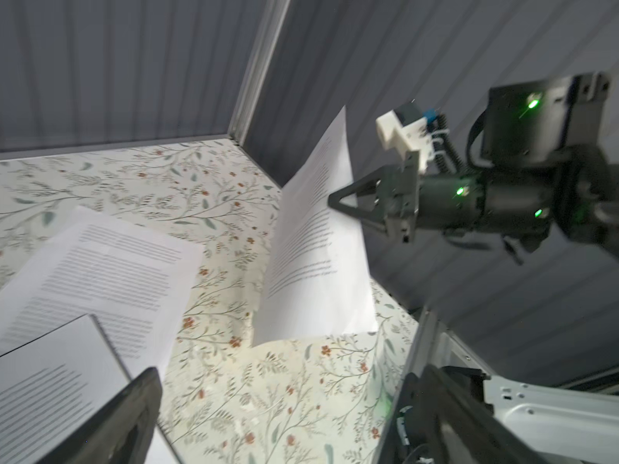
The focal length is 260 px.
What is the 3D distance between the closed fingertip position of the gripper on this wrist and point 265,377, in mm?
329

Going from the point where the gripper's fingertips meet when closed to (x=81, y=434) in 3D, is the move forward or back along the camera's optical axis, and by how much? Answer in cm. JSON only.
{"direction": "back", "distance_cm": 3.3}

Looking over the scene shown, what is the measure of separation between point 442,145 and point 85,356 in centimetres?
47.4

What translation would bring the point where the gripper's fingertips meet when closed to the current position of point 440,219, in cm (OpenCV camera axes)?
(13.8, -6.3, 17.9)

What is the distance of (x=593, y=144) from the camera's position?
21.7 centimetres

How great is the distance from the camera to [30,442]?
0.226 meters

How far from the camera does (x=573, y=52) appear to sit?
0.441 m

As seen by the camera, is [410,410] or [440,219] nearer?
[440,219]

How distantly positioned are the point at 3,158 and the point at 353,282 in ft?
1.901

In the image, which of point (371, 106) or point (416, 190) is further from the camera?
point (371, 106)

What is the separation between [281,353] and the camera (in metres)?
0.418

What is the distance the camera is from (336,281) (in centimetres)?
29.3

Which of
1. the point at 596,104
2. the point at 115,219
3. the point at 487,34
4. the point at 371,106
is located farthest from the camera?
the point at 371,106

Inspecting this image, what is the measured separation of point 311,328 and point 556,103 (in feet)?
0.888

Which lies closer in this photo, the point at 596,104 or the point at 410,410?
the point at 596,104

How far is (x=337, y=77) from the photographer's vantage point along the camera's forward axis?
0.631 m

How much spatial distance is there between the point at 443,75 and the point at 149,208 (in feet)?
2.016

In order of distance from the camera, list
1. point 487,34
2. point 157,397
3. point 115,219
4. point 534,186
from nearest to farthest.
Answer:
point 157,397 < point 534,186 < point 115,219 < point 487,34

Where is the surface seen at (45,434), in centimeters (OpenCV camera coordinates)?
(-25.9, 18.5, 23.4)

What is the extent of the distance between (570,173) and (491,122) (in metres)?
0.071

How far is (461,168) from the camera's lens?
304 millimetres

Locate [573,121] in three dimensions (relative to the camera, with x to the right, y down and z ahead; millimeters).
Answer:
(203, -80, 218)

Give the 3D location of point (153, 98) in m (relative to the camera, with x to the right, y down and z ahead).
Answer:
(-0.353, -0.283, 0.561)

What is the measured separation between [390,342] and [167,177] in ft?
1.884

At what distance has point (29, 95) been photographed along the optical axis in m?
0.396

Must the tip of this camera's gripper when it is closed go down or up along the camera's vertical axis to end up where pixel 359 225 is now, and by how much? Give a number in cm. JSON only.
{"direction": "up", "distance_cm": 5.8}

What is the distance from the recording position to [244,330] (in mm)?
411
